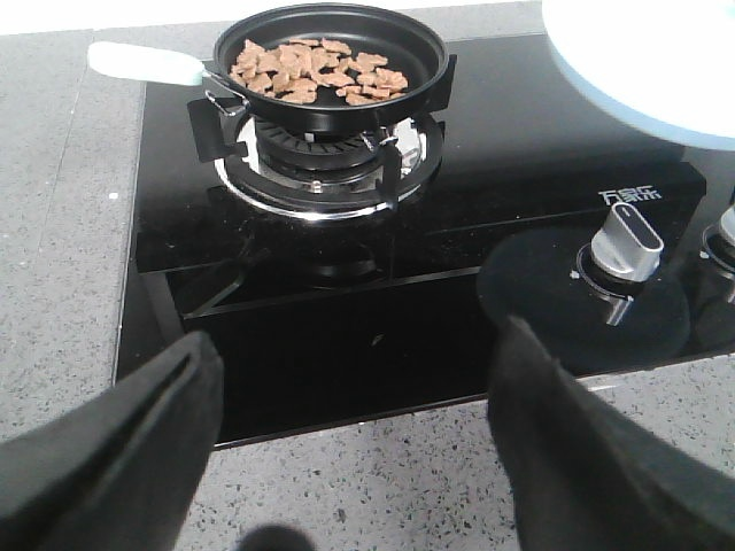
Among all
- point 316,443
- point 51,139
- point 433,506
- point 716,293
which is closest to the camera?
point 433,506

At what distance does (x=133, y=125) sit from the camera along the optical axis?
19.44 inches

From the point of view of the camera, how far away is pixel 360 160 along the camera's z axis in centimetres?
41.6

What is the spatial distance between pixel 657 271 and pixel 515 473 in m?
0.317

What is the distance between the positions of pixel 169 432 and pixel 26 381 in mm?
279

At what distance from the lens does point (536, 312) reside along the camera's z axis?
34.8cm

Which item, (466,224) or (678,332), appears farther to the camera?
(466,224)

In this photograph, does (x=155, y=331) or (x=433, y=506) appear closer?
(x=433, y=506)

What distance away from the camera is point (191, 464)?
0.321ft

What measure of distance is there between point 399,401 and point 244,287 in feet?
0.412

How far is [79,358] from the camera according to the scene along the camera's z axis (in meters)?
0.325

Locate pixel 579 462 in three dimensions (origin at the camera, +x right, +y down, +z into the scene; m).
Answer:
(0.031, 0.031, 0.083)

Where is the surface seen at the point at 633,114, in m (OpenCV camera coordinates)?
(0.134, -0.069, 0.286)

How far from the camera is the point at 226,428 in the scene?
293 mm

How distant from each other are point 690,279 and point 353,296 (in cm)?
21.9

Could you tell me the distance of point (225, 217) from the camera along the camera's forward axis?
40.7 centimetres

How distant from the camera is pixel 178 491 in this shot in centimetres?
9.4

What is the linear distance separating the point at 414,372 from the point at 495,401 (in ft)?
0.684

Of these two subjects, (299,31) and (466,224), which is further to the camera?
(299,31)

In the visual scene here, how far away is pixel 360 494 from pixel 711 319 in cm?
23.7

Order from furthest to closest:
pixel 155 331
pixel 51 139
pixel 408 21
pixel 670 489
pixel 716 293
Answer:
pixel 51 139, pixel 408 21, pixel 716 293, pixel 155 331, pixel 670 489

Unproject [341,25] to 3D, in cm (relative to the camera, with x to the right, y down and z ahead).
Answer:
(-2.2, -18.3, 46.1)

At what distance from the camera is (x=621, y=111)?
0.290 metres
